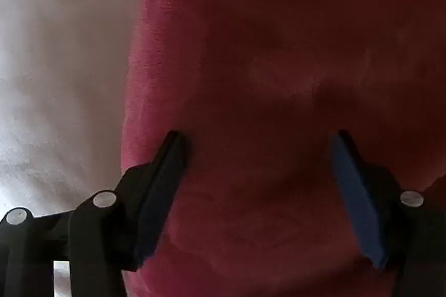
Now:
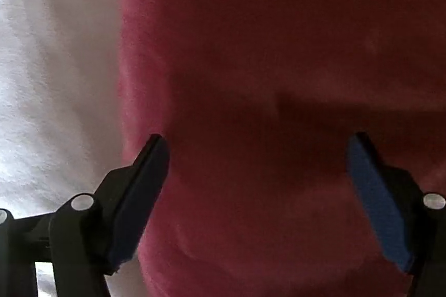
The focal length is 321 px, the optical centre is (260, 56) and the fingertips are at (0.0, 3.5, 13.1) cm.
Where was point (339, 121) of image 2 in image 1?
[350, 121]
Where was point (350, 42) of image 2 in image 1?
[369, 33]
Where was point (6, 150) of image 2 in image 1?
out of view
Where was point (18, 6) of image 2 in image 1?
out of view
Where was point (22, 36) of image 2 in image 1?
[22, 8]
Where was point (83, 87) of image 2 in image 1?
[83, 62]
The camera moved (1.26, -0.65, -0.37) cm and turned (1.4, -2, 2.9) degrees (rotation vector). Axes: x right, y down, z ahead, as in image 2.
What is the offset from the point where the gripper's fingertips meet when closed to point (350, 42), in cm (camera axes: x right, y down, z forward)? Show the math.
Same point in image 1: (369, 33)
Lens distortion: too large to triangulate
Depth ≈ 13.6 cm
Right of the camera = (x − centre x) × depth / focal length = (350 − 260) × 13.6 / 321 = 3.8 cm
Down from the camera = (y − centre y) × depth / focal length = (42 − 56) × 13.6 / 321 = -0.6 cm
Offset = (right, down, depth) − fingertips = (3.8, -0.6, 13.6) − (0.0, 3.5, 13.1) = (3.8, -4.1, 0.5) cm
If I closed now, would that point be between the fingertips? no
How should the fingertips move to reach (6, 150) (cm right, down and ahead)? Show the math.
Same point in image 1: out of view, so can't triangulate
Depth ≈ 17.3 cm
Right of the camera ≈ -18.7 cm
Down from the camera ≈ 6.9 cm
Offset = (right, down, depth) − fingertips = (-18.7, 6.9, 17.3) − (0.0, 3.5, 13.1) = (-18.7, 3.4, 4.2) cm
If I closed now, would that point be between the fingertips? no
